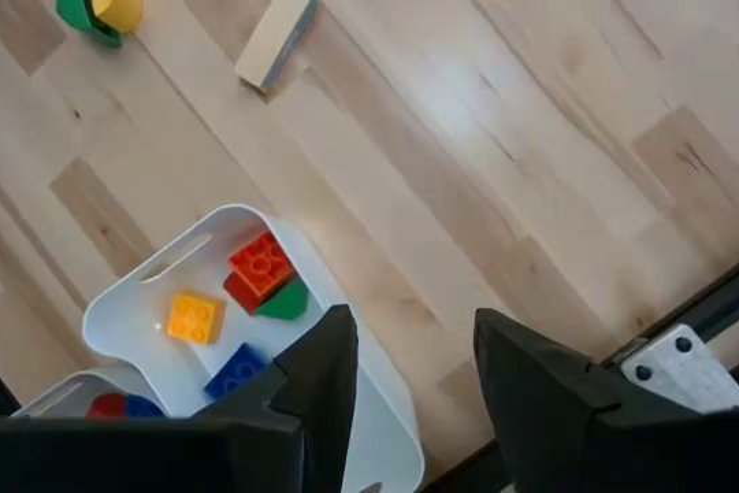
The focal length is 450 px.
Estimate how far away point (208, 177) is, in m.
0.338
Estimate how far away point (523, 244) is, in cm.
31.2
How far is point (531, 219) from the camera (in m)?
0.311
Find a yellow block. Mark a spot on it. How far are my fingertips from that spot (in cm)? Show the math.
Where the fingertips would meet: pixel (420, 326), depth ≈ 10.9 cm
Yellow block: pixel (195, 323), depth ≈ 31.9 cm
Forward = object depth − fingertip depth = 31.9 − 10.9 = 21.0 cm
Right of the fingertips ≈ -14.1 cm
Down from the fingertips ≈ 3.4 cm
Total distance = √(forward² + right² + down²) = √(21.0² + (-14.1)² + 3.4²) = 25.5 cm
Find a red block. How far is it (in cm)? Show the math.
Location: (237, 286)
Edge pixels: (227, 277), (257, 308)
Size in pixels = √((257 − 227)² + (308 − 277)²) = 43 px
True size ≈ 3.0 cm
Depth = focal length × true size / size in pixels = 450 × 3.0 / 43 = 31.4 cm
